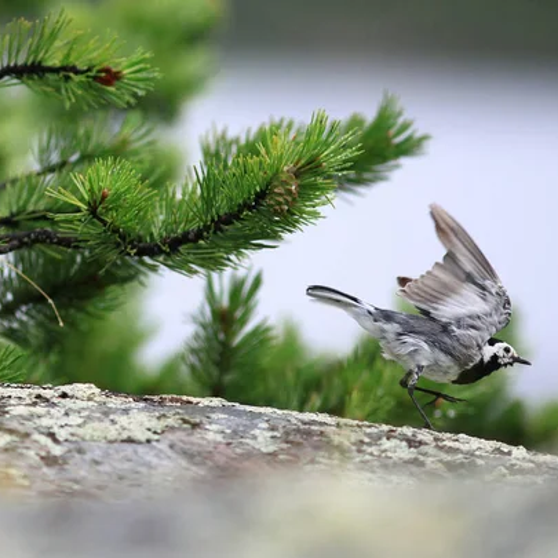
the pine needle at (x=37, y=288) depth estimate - 114 cm
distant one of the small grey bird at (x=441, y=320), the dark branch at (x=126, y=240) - The small grey bird
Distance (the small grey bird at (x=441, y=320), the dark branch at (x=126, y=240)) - 29 cm
